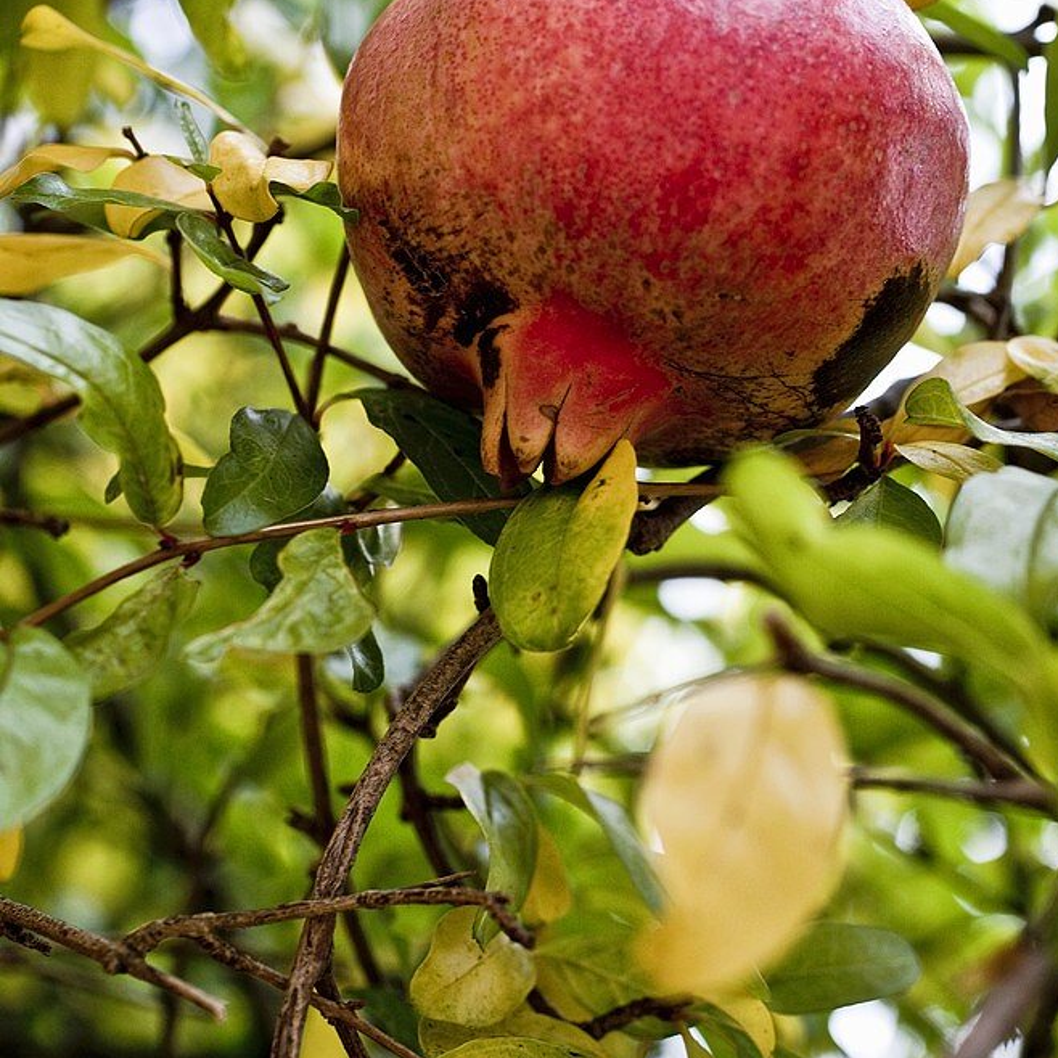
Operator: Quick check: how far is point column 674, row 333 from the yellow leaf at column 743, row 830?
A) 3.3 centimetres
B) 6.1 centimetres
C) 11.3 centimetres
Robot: C
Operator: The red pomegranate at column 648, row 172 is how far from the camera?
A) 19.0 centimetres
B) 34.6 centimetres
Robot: B
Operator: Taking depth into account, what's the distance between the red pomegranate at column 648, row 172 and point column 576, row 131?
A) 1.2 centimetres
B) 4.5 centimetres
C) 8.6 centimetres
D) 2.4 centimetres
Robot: A
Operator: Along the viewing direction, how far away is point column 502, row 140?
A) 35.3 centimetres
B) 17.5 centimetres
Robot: A
